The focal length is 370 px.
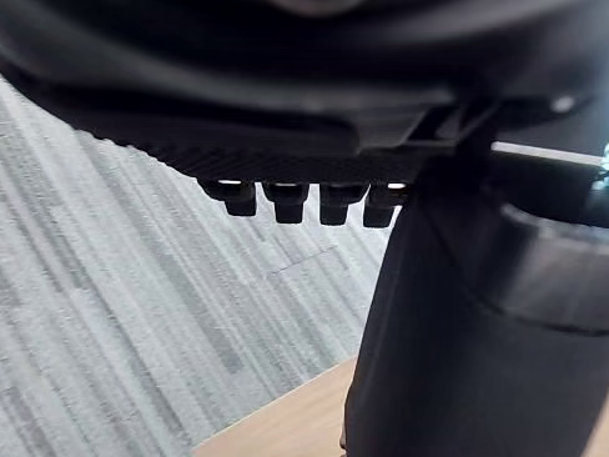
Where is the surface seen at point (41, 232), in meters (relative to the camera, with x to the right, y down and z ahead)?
(-0.379, 0.008, 0.550)

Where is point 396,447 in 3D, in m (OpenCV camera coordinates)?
(0.013, 0.032, 0.051)

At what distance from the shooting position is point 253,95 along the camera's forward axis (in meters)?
0.05

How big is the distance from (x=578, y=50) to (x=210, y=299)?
65.3cm

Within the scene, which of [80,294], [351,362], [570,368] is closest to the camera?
[570,368]

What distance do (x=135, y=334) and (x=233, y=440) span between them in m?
0.25

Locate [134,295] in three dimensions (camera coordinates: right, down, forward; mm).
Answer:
(-262, 104, 572)

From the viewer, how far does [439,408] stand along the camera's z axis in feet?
0.15

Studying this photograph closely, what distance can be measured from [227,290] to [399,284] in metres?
0.65

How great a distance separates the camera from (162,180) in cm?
74.3

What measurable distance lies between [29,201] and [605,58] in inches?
27.01

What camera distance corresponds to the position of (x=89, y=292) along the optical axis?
53.5cm

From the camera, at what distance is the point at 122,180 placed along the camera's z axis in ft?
2.27

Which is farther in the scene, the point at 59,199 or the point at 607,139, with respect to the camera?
the point at 59,199

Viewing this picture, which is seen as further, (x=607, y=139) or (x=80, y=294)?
(x=80, y=294)

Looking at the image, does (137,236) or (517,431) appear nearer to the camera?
(517,431)

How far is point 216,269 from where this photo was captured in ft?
2.28

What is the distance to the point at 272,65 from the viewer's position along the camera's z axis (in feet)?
0.15

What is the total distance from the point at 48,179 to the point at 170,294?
259mm

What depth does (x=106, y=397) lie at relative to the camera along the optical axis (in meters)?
0.47

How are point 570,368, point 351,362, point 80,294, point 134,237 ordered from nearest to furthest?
point 570,368 → point 351,362 → point 80,294 → point 134,237

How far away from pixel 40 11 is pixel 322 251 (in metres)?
0.85

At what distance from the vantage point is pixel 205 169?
0.262ft
